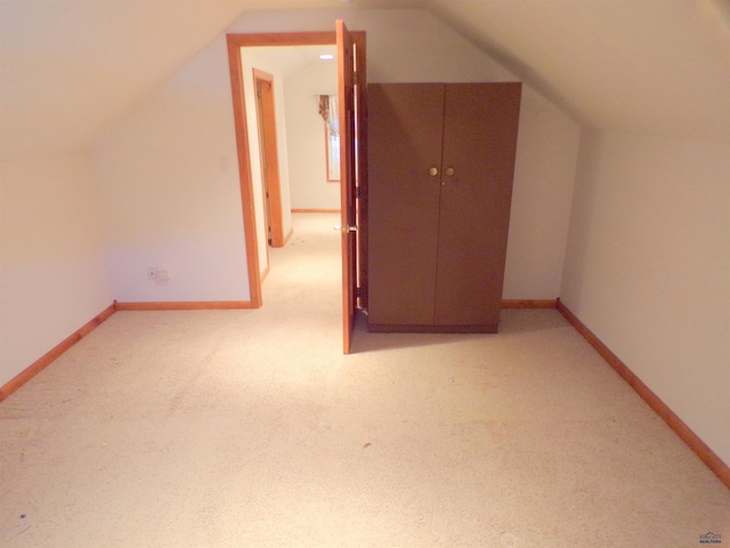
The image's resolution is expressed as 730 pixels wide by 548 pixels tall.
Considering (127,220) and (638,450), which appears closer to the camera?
(638,450)

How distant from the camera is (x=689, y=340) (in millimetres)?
2197

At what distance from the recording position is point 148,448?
2.20 meters

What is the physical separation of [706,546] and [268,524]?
1581 millimetres

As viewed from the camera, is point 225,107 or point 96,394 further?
point 225,107

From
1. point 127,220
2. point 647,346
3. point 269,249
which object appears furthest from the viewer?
point 269,249

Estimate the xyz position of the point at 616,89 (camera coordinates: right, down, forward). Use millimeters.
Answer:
(1178, -863, 2213)

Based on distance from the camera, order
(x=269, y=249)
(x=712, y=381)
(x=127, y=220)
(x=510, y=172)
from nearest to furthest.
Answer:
(x=712, y=381), (x=510, y=172), (x=127, y=220), (x=269, y=249)

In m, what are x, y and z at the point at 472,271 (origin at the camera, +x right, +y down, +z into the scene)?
(0.73, -0.02, 3.21)

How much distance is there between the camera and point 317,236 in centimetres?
617

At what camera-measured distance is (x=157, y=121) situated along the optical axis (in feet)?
11.1

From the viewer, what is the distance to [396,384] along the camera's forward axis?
8.93 ft

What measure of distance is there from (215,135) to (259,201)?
0.95 meters

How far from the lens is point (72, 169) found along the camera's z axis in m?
3.25

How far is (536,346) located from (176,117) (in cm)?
298

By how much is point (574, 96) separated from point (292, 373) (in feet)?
7.74

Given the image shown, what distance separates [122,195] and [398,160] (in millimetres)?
2100

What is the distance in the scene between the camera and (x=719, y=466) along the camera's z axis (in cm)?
198

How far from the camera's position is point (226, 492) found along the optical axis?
1.95 meters

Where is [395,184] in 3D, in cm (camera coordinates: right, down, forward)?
(20, -58, 307)

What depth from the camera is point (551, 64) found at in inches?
98.2

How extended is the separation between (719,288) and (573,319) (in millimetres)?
1470
